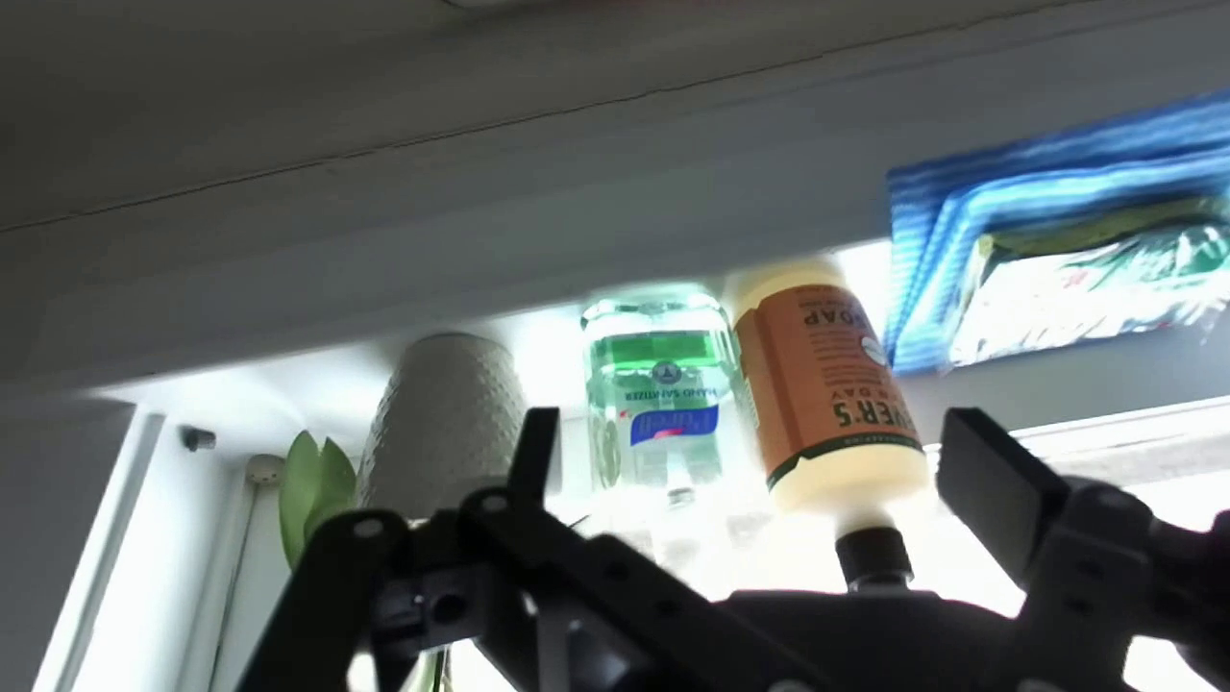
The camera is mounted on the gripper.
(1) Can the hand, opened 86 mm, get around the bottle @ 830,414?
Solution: Yes.
